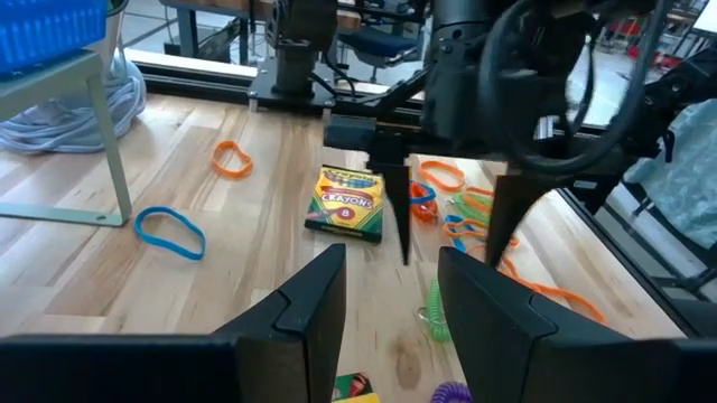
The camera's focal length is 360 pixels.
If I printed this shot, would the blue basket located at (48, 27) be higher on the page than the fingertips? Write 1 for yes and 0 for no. 1
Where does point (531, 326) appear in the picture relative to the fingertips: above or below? below
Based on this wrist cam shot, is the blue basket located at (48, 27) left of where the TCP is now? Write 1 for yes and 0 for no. 1
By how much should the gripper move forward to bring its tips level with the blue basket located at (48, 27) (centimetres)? 12.1 centimetres
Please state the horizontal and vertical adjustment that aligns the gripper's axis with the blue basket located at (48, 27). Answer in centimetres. 18.2 centimetres left, 7.9 centimetres up
